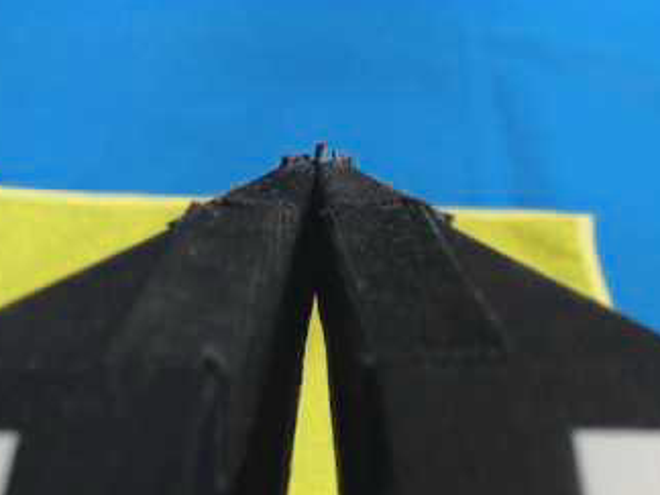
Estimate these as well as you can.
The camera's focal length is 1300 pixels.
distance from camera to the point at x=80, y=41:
55.2cm.
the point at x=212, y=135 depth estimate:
51.3cm.
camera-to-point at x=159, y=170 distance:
49.8cm.
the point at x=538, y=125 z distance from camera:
52.1cm.
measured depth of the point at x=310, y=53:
55.0cm.
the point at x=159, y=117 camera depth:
51.9cm.
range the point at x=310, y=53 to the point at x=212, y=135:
6.6cm.
